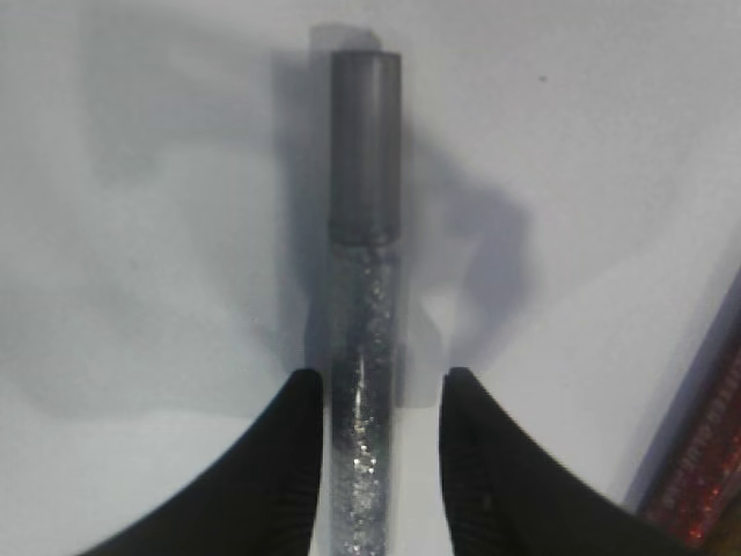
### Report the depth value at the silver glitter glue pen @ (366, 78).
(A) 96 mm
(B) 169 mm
(A) 96 mm

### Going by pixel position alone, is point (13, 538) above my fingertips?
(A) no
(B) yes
(A) no

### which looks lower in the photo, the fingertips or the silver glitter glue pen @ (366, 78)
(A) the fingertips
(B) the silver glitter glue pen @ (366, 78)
(A) the fingertips

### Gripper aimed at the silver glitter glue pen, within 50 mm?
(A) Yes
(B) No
(B) No

